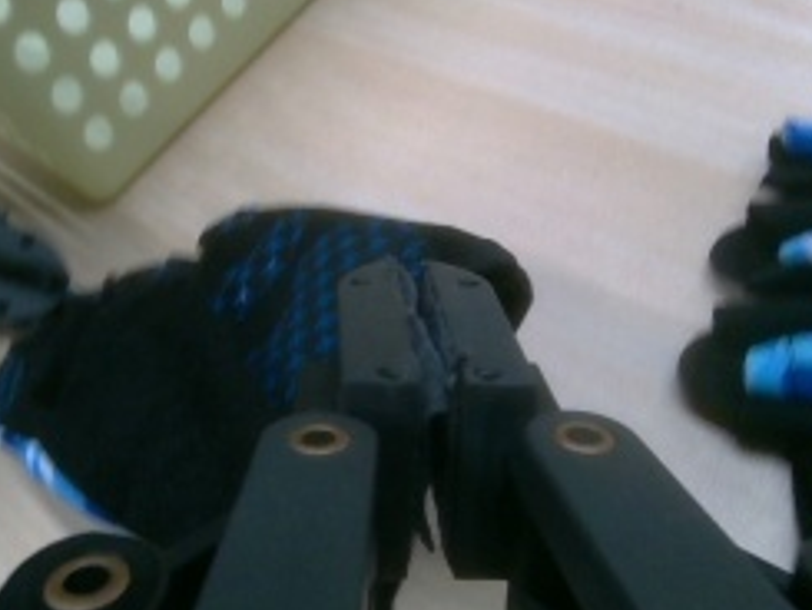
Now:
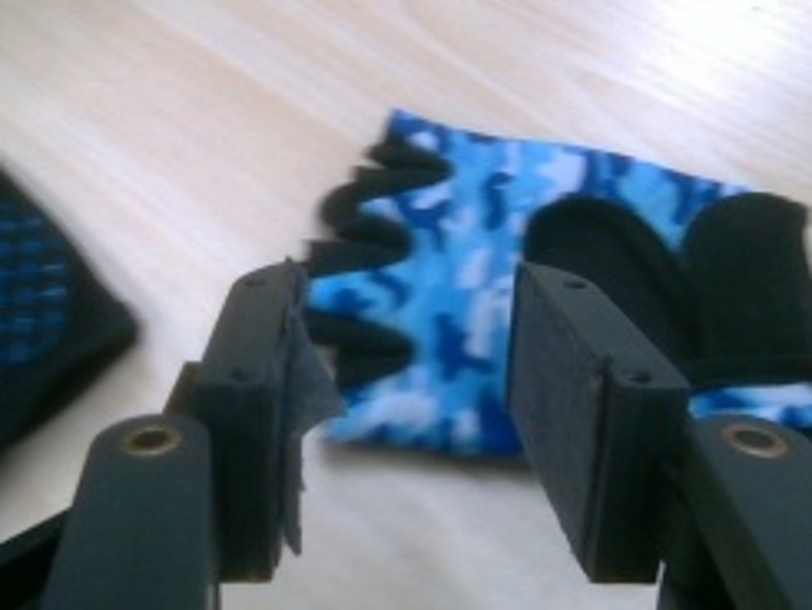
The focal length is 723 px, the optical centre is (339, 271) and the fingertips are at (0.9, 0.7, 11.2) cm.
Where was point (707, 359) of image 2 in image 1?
out of view
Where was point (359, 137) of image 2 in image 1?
[735, 163]
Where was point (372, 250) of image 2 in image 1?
out of view
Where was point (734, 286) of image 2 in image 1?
out of view
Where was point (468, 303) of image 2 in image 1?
out of view
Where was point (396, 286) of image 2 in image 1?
out of view
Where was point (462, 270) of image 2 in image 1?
out of view
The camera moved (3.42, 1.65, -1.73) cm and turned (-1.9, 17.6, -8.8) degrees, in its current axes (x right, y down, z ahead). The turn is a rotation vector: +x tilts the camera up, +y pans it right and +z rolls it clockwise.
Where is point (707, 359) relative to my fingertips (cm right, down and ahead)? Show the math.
In image 1: out of view, so can't triangulate
Estimated depth ≈ 15.0 cm
Right of the camera = (x − centre x) × depth / focal length = (707 − 339) × 15.0 / 723 = 7.6 cm
Down from the camera = (y − centre y) × depth / focal length = (359 − 271) × 15.0 / 723 = 1.8 cm
From the fingertips = (right, down, depth) − fingertips = (7.6, 1.8, 15.0) − (0.9, 0.7, 11.2) = (6.7, 1.1, 3.8) cm
If I closed now, would that point be between the fingertips? no
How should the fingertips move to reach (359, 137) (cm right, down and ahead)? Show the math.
In image 1: (735, 163)
Lens distortion: small
Without the rotation = (735, 163) rotated by (1.9, -17.6, 8.8) degrees = (494, 191)
Shift in x = 494 − 359 = 135 px
Pixels from centre = 494 − 339 = 155 px
Depth = (focal length × move right − pixels from centre × move ahead) / shift = (723 × 3.42 − 155 × (-1.73)) / 135 = (2472.66 − (-268.15)) / 135 = 2740.81 / 135 = 20.3 cm
Right of the camera = (x − centre x) × depth / focal length = (359 − 339) × 20.3 / 723 = 0.6 cm
Down from the camera = (y − centre y) × depth / focal length = (137 − 271) × 20.3 / 723 = -3.8 cm
From the fingertips = (right, down, depth) − fingertips = (0.6, -3.8, 20.3) − (0.9, 0.7, 11.2) = (-0.3, -4.5, 9.1) cm
If I closed now, would that point be between the fingertips? no
